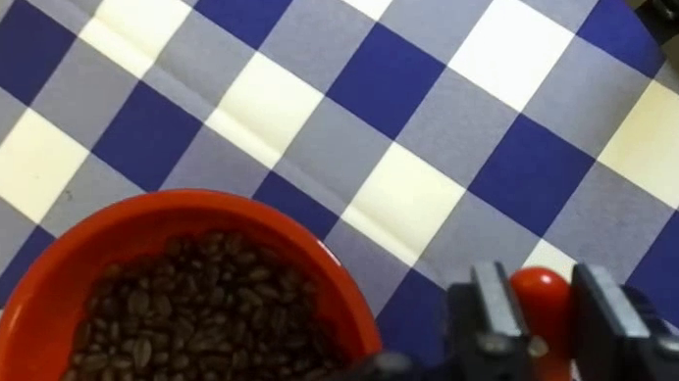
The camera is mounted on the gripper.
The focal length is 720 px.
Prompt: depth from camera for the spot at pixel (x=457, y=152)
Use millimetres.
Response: 333 millimetres

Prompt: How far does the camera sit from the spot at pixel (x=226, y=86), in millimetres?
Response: 362 millimetres

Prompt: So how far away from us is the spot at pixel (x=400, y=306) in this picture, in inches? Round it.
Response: 13 inches

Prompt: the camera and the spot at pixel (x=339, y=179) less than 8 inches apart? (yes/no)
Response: no

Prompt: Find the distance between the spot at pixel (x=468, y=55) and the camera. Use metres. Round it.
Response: 0.34 metres

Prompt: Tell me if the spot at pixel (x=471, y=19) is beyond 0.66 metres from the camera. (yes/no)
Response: no

